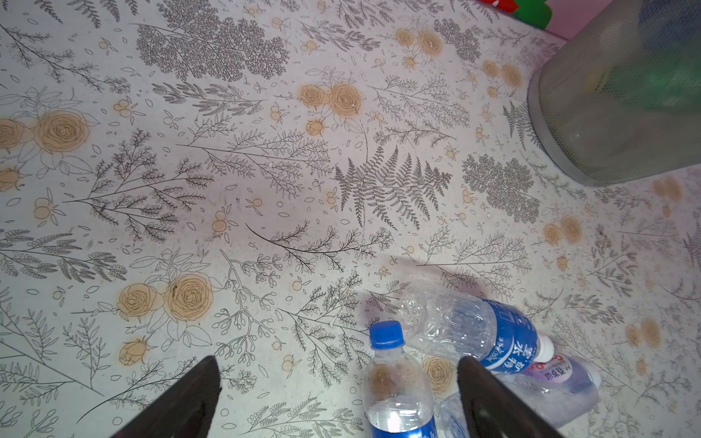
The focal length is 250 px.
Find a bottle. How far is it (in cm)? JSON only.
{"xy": [454, 324], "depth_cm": 21.4}
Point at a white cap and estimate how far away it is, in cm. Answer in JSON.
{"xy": [546, 347], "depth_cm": 24.8}
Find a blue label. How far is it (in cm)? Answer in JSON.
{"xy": [512, 354], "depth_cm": 22.1}
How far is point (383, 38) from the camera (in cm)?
33.5
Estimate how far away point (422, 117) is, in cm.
32.4
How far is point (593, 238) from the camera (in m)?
0.35
